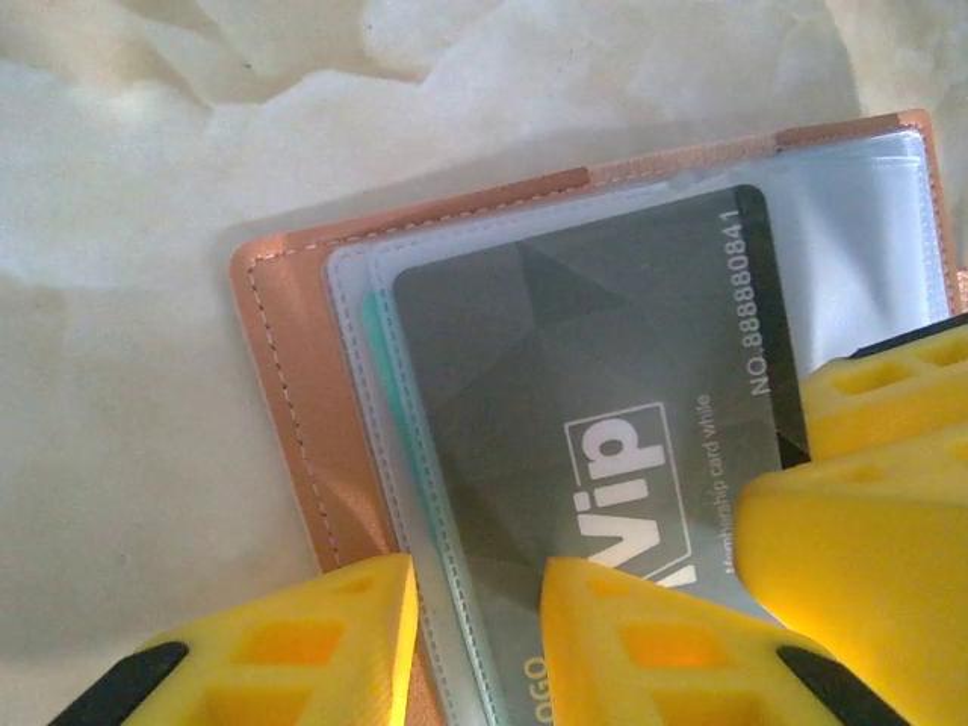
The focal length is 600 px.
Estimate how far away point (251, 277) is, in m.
0.089
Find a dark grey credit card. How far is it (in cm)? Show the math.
Pixel: (602, 363)
Endpoints: (446, 494), (803, 420)
Size in the image = √((803 − 446)² + (494 − 420)²) = 365 px
Physical size ≈ 5.5 cm
Depth = focal length × physical size / size in the image = 600 × 5.5 / 365 = 9.0 cm
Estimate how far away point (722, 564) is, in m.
0.092
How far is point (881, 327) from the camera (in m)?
0.119
